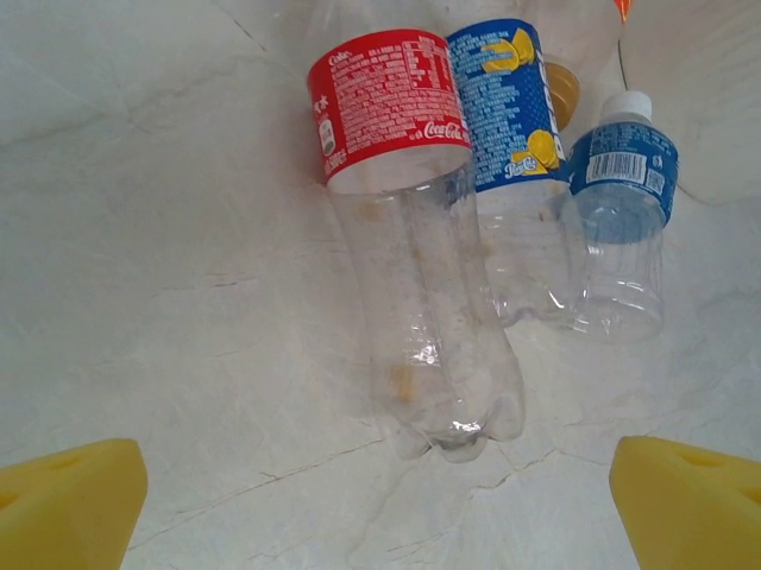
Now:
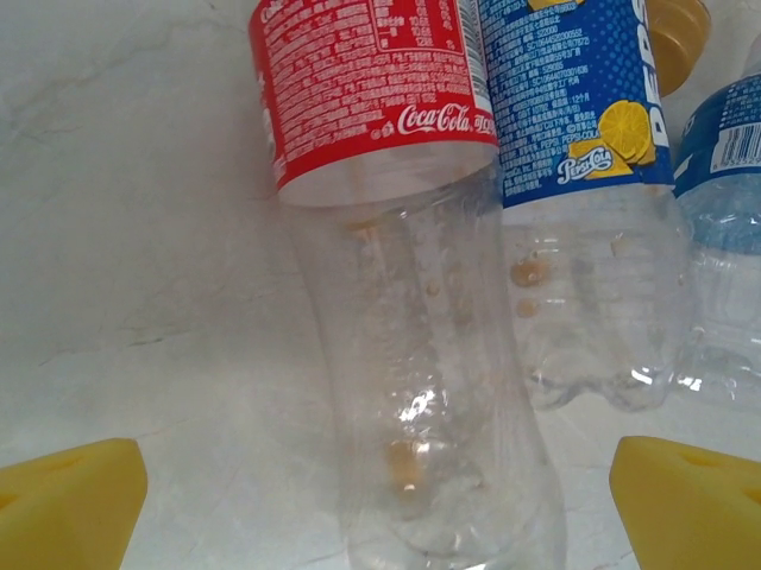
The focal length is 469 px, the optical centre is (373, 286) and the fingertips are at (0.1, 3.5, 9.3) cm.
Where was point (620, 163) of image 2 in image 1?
[540, 166]
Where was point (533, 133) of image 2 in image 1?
[488, 147]
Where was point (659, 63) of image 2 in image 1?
[555, 111]
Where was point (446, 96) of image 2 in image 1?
[448, 118]
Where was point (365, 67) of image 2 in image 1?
[404, 97]
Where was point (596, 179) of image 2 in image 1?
[527, 176]
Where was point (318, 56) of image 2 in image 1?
[374, 88]
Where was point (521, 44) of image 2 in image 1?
[478, 92]
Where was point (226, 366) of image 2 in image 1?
[281, 305]
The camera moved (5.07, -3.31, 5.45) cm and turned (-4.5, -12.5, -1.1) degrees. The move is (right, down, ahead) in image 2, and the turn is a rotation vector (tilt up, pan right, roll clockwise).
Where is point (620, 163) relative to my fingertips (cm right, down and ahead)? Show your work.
In image 1: (540, 166)
Lens distortion: small
Without the rotation = (540, 166) rotated by (4.5, 12.5, 1.1) degrees = (677, 114)
Disparity in x = 677 - 620 = 57 px
Pixels from centre = 677 - 373 = 304 px
Depth = (focal length * move right - pixels from centre * move ahead) / disparity = (469 * 5.07 - 304 * 5.45) / 57 = (2377.83 - 1656.8) / 57 = 721.03 / 57 = 12.6 cm
Right of the camera = (x - centre x) * depth / focal length = (620 - 373) * 12.6 / 469 = 6.6 cm
Down from the camera = (y - centre y) * depth / focal length = (163 - 286) * 12.6 / 469 = -3.3 cm
From the fingertips = (right, down, depth) - fingertips = (6.6, -3.3, 12.6) - (0.1, 3.5, 9.3) = (6.5, -6.8, 3.3) cm
Would closing now pinch that exact spot? no
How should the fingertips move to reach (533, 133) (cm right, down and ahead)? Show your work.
In image 1: (488, 147)
Lens distortion: small
Without the rotation = (488, 147) rotated by (4.5, 12.5, 1.1) degrees = (613, 95)
Disparity in x = 613 - 533 = 80 px
Pixels from centre = 613 - 373 = 240 px
Depth = (focal length * move right - pixels from centre * move ahead) / disparity = (469 * 5.07 - 240 * 5.45) / 80 = (2377.83 - 1308) / 80 = 1069.83 / 80 = 13.4 cm
Right of the camera = (x - centre x) * depth / focal length = (533 - 373) * 13.4 / 469 = 4.6 cm
Down from the camera = (y - centre y) * depth / focal length = (133 - 286) * 13.4 / 469 = -4.4 cm
From the fingertips = (right, down, depth) - fingertips = (4.6, -4.4, 13.4) - (0.1, 3.5, 9.3) = (4.5, -7.9, 4.1) cm
Would closing now pinch that exact spot? no
